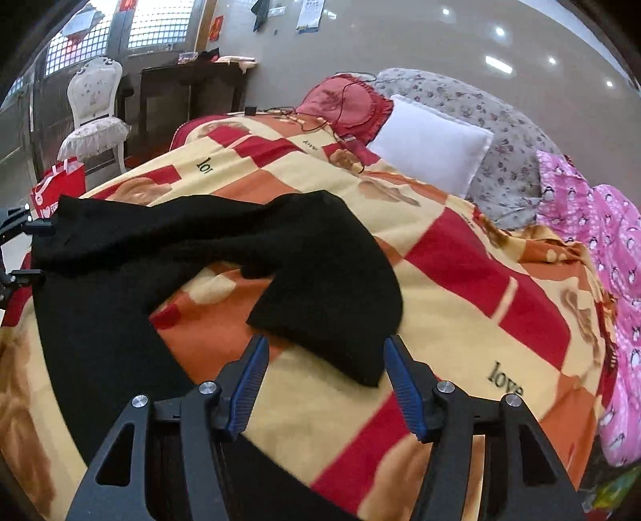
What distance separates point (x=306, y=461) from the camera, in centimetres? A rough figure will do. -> The depth is 13 cm.
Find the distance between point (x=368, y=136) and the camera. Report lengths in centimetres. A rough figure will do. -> Around 75 cm.
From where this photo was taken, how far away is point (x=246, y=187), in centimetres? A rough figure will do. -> Looks like 31 cm.
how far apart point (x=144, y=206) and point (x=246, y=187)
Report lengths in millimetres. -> Estimated: 142 mm.
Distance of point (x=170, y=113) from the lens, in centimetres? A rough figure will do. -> It's roughly 163 cm from the lens.
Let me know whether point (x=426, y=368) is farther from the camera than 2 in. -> yes
